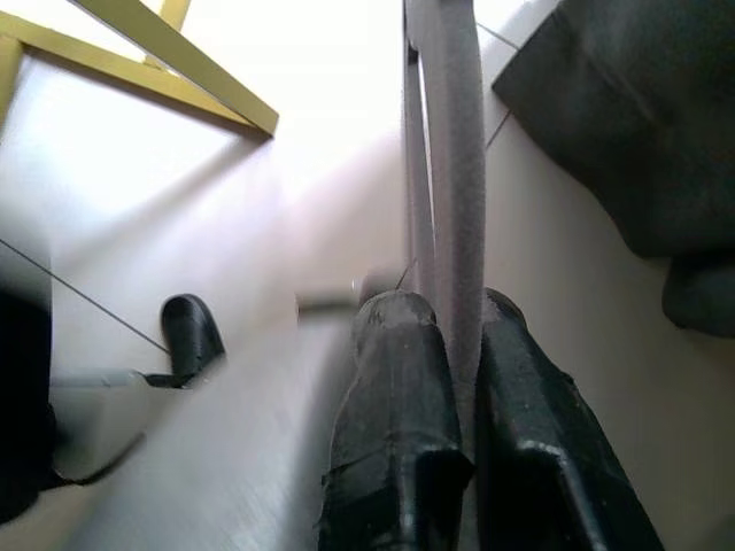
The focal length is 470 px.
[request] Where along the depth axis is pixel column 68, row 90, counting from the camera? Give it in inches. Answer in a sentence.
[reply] From the viewpoint of this photo, pixel column 68, row 90 is 24.1 inches away.
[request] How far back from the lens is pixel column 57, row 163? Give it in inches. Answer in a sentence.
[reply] The camera is separated from pixel column 57, row 163 by 24.7 inches.
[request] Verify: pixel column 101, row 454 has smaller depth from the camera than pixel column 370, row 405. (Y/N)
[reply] N.
